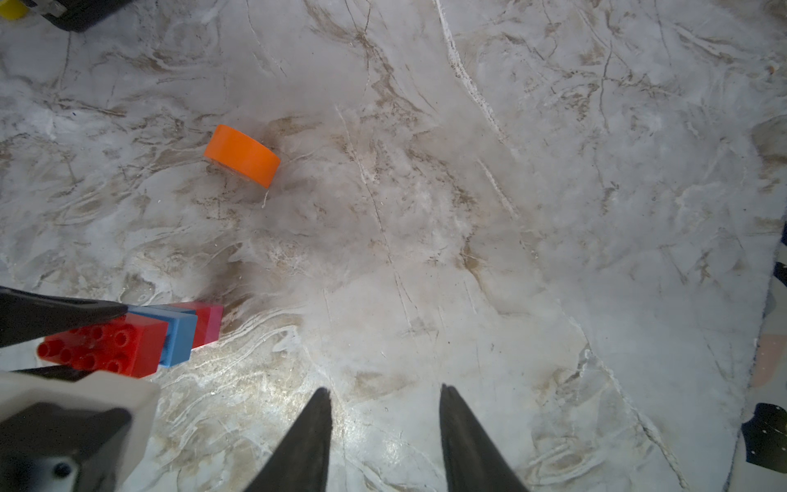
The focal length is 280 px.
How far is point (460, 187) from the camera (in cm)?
28.1
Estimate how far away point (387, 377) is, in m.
0.261
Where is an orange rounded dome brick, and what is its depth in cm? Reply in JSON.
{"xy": [233, 147], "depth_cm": 25.2}
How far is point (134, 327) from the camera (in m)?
0.171
